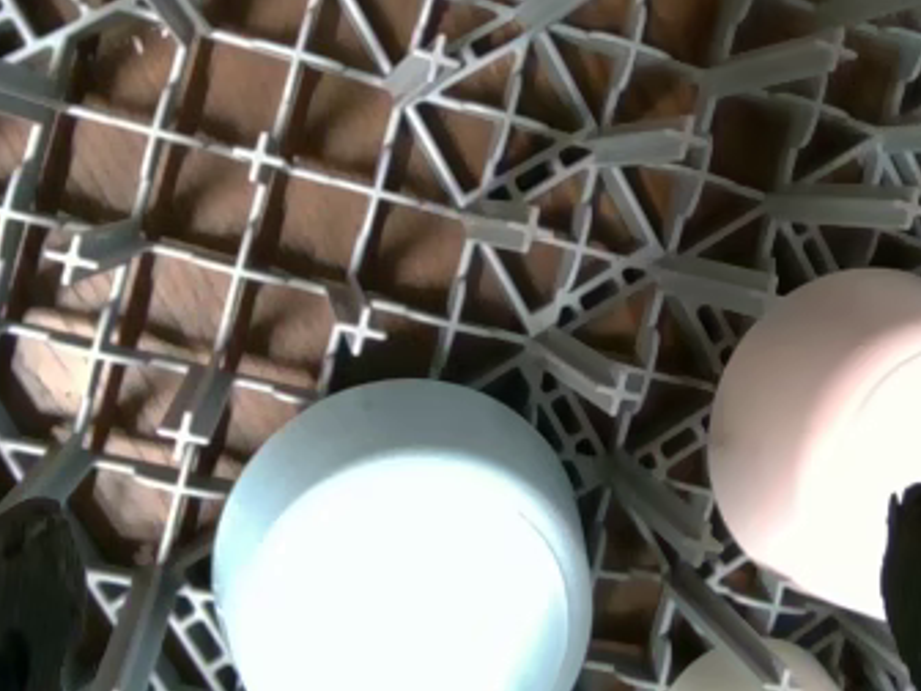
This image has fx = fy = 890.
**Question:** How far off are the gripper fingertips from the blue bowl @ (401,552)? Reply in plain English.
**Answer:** roughly 16.3 cm

